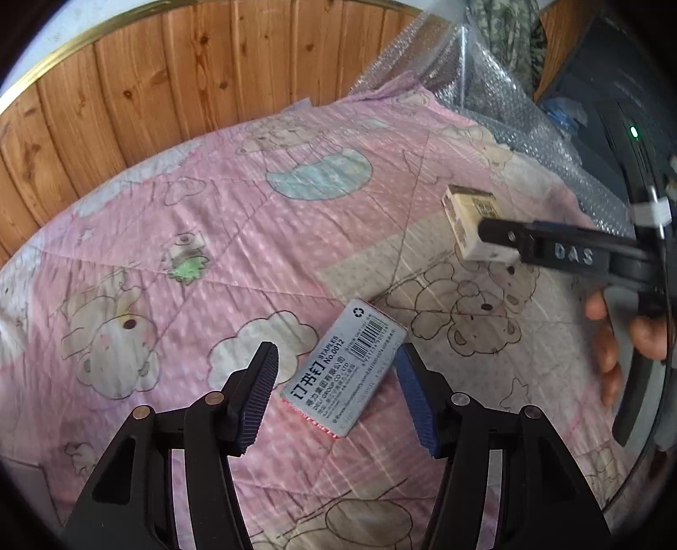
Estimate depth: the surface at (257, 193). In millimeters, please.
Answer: around 221mm
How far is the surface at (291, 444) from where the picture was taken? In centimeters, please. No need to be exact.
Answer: around 11cm
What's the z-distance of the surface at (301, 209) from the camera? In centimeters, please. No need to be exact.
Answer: around 21cm
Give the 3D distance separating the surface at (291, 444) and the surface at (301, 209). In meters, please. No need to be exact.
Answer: around 0.17m
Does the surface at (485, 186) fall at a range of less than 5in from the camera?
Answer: nope
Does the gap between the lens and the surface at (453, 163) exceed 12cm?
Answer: yep
